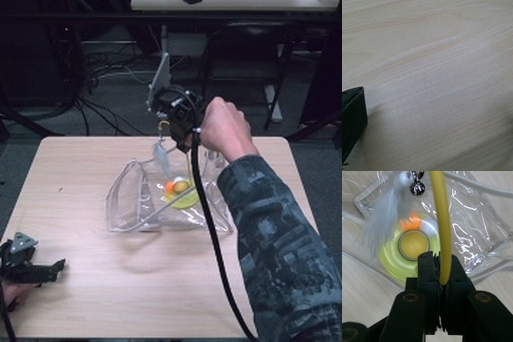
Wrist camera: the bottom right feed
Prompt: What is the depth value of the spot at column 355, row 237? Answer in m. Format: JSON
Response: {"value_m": 0.34}

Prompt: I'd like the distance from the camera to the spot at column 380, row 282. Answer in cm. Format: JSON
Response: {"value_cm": 36}

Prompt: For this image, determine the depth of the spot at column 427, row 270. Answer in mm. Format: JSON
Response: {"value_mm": 93}

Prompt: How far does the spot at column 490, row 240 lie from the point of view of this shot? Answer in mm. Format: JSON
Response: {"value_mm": 385}

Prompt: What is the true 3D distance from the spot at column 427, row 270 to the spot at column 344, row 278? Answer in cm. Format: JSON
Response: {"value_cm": 30}

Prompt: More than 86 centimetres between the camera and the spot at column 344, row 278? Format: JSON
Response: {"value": false}

